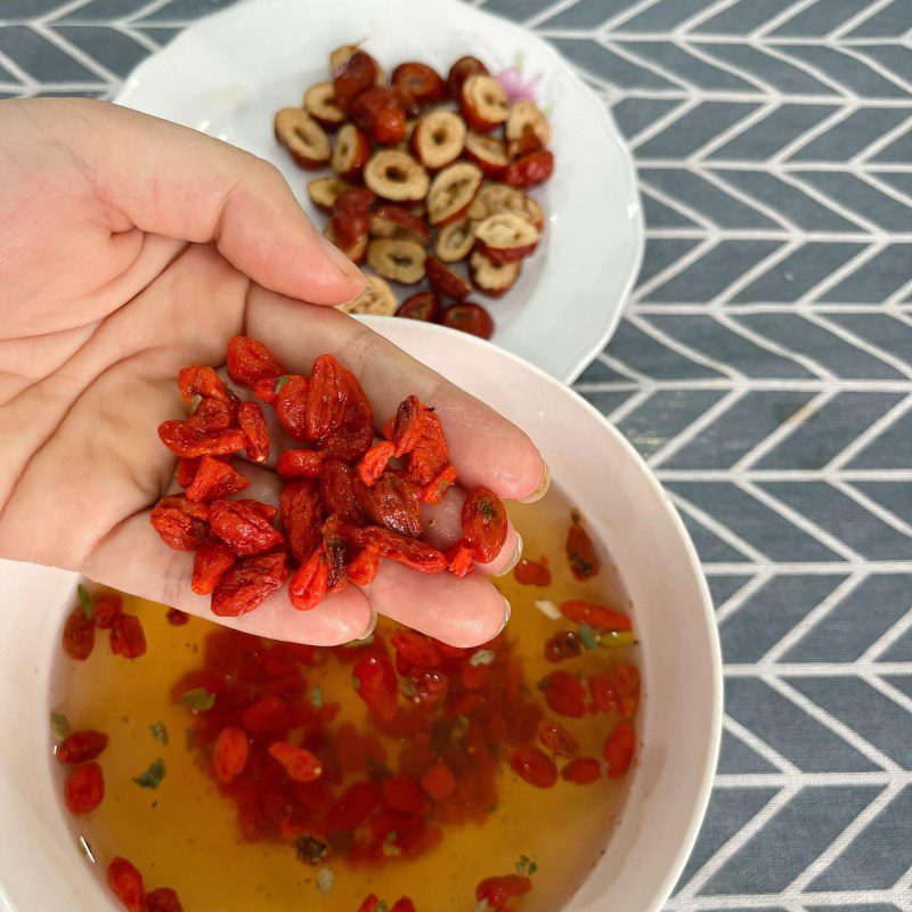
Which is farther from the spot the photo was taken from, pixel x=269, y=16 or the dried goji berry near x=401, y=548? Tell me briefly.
My answer is pixel x=269, y=16.
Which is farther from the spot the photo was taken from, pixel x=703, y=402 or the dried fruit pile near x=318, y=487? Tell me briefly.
My answer is pixel x=703, y=402.
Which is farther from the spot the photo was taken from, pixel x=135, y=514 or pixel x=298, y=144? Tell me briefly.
My answer is pixel x=298, y=144.
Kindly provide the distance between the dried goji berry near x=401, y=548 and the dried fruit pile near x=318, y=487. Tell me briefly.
Best guess: 2.4 cm.
